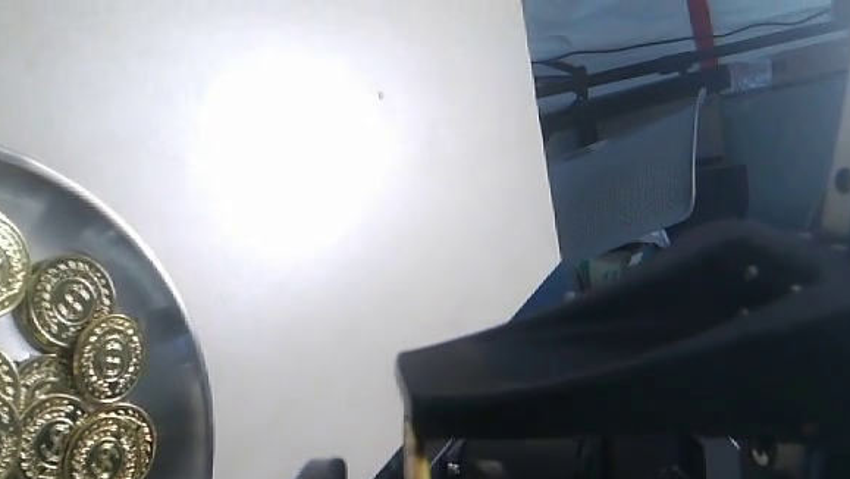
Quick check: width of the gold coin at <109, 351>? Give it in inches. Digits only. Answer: 1.1
